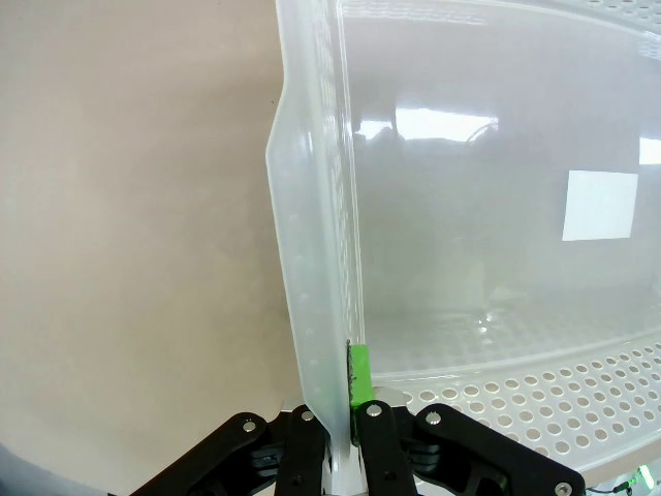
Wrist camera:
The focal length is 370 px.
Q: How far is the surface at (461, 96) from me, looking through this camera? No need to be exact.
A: 14 centimetres.
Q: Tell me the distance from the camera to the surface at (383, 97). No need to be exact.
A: 14 centimetres.
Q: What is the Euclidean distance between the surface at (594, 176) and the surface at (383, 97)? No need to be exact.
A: 11 centimetres.
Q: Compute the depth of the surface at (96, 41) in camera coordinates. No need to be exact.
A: 14 centimetres.
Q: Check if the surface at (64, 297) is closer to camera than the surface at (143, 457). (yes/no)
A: Yes.
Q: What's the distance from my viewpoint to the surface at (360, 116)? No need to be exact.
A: 14 centimetres.
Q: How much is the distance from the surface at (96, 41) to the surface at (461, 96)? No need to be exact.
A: 17 centimetres.
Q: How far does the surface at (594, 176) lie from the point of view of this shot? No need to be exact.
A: 15 centimetres.
